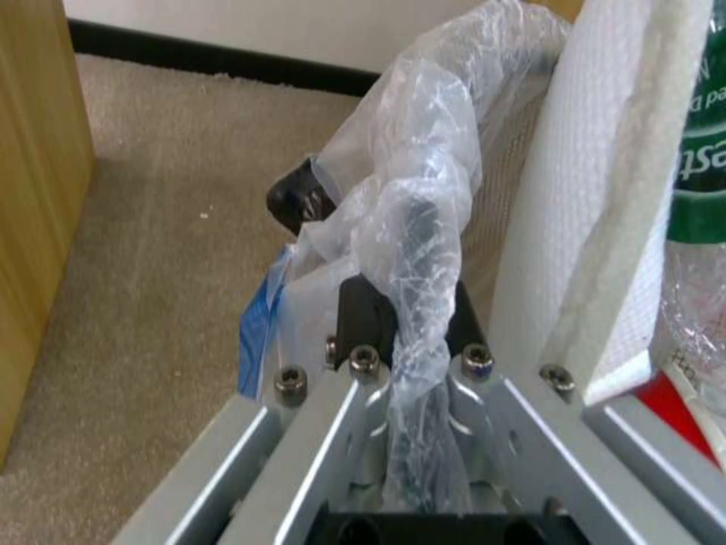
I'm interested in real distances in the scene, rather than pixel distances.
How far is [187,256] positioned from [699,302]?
52.9 centimetres

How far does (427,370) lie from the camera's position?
10.0 cm

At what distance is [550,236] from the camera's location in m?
0.119

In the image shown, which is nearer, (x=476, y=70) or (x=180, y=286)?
(x=476, y=70)

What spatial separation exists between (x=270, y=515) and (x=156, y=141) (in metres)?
0.688

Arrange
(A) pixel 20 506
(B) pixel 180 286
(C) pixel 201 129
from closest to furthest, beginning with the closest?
1. (A) pixel 20 506
2. (B) pixel 180 286
3. (C) pixel 201 129

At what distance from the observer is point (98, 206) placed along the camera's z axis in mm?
521

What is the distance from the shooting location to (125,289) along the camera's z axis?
462mm

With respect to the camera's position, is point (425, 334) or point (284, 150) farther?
point (284, 150)

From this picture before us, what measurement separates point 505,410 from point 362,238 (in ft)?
0.220

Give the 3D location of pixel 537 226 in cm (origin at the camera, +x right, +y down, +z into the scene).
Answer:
(5.8, -1.2, 12.4)

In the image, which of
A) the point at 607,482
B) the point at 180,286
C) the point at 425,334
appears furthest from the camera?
the point at 180,286

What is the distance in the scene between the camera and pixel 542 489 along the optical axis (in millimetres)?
76

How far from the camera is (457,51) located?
5.33 inches

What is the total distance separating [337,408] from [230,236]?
513mm

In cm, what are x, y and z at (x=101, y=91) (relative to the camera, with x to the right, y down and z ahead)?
(-47.4, -24.8, 66.2)

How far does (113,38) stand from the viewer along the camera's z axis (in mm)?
709

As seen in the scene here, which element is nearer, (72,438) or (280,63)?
(72,438)

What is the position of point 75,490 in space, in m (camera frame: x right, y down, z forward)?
(-0.267, 0.151, 0.338)

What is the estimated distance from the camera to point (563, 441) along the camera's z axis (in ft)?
0.238

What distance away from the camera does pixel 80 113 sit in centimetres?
50.5

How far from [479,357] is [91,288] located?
1.659 ft
